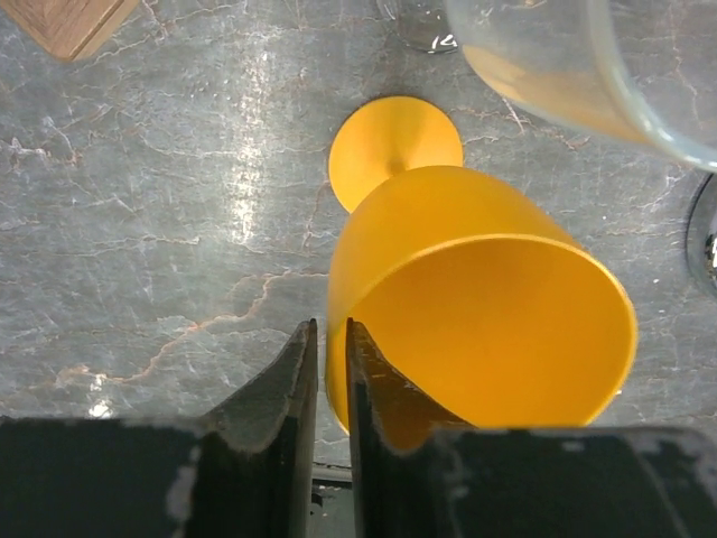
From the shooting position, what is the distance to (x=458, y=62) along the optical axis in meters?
0.25

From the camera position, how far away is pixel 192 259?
11.83 inches

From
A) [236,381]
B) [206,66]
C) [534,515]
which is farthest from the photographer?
[236,381]

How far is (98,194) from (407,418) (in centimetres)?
26.5

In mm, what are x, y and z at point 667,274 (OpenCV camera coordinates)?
(195, 3, 313)

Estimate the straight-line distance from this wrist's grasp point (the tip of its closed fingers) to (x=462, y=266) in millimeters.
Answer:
69

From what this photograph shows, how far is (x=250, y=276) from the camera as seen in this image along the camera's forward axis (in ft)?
1.01

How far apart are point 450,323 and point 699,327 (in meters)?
0.25

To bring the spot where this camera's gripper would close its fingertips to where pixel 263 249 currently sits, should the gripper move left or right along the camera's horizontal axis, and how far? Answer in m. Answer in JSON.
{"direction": "left", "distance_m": 0.050}

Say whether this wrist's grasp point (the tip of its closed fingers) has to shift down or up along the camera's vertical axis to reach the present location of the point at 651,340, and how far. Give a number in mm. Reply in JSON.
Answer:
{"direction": "down", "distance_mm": 30}

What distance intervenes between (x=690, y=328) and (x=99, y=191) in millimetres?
391

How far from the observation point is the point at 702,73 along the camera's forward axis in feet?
0.83

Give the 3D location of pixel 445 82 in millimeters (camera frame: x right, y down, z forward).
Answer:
(44, -96, 251)

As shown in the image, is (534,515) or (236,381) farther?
(236,381)

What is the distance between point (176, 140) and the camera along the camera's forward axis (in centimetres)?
26.3

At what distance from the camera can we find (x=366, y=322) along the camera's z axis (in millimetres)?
181

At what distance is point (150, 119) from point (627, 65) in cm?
24.9

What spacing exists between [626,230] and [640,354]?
0.342 feet

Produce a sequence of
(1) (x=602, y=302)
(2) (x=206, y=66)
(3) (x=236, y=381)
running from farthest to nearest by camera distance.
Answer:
(3) (x=236, y=381)
(2) (x=206, y=66)
(1) (x=602, y=302)

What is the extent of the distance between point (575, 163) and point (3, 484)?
293 millimetres

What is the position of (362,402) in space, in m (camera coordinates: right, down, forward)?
(0.001, 0.025, 0.089)

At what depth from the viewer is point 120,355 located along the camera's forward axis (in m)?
0.34

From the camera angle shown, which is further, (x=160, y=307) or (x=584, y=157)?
(x=160, y=307)

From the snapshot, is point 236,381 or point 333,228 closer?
point 333,228

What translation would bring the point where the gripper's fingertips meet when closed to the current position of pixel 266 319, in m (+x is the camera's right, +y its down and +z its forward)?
(-0.054, 0.015, 0.176)

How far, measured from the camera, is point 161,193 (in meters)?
0.28

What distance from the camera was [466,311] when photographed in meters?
0.18
